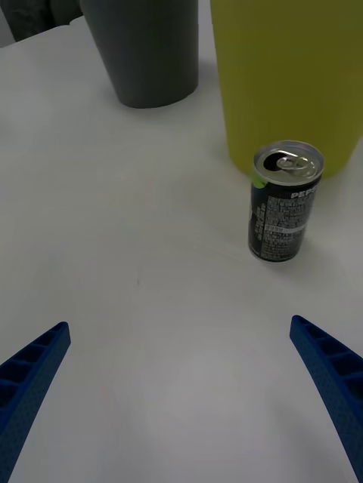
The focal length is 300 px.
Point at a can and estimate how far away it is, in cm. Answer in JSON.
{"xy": [283, 183], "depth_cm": 21.0}
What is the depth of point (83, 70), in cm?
65.4
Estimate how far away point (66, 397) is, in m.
0.219
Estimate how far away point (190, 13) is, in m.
0.424
